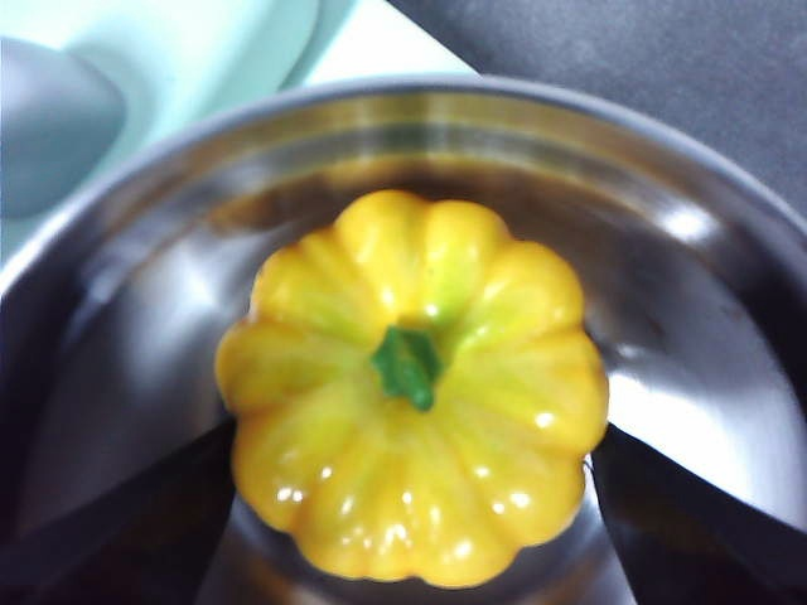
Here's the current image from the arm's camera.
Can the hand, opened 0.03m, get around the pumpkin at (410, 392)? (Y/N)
N
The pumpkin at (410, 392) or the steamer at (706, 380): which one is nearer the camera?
The pumpkin
